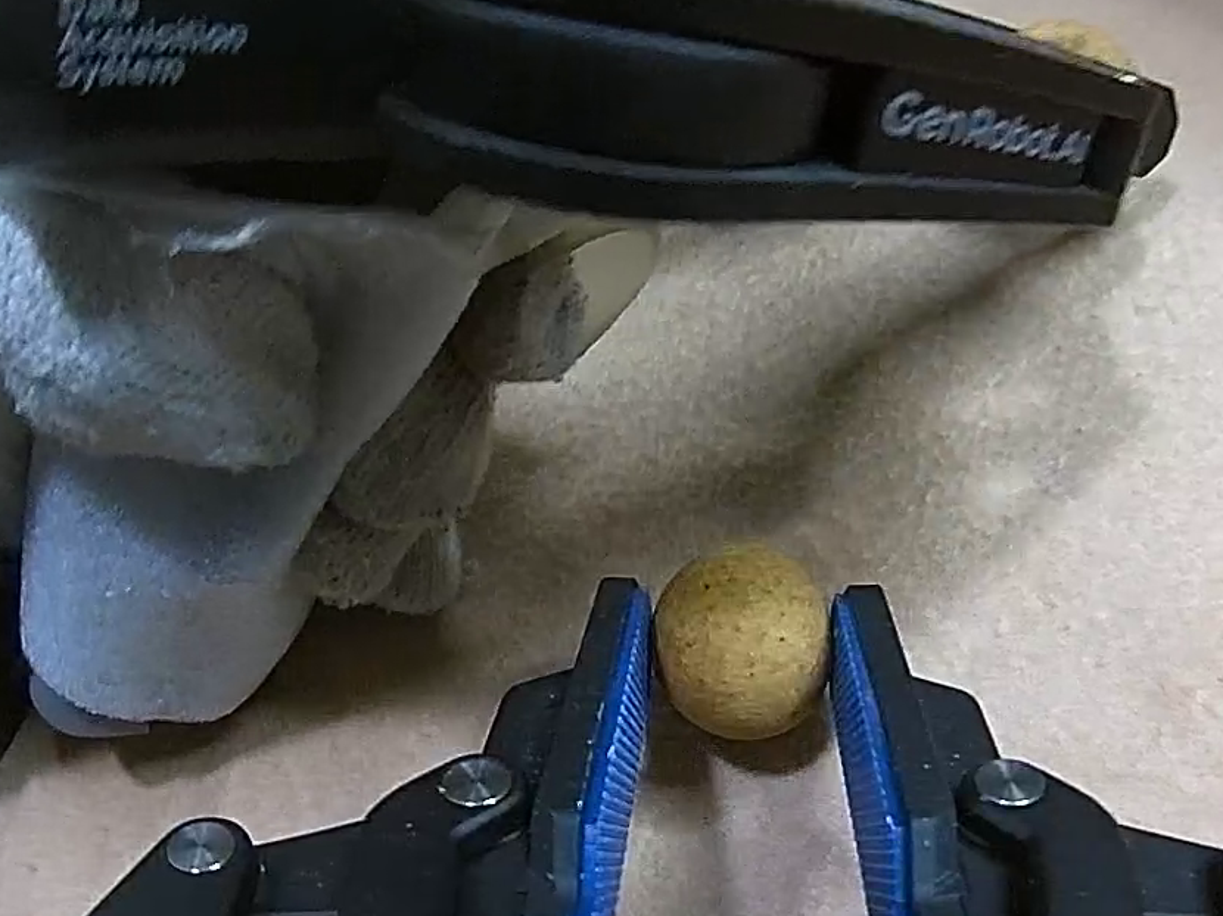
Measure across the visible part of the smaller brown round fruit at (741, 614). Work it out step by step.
Actual size ≈ 2.9 cm
Opposite edges: (741, 542), (741, 742)
Size in the image = 742 - 542 = 200 px
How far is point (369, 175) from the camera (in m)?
0.071
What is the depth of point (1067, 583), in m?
0.134
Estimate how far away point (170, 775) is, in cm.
14.2
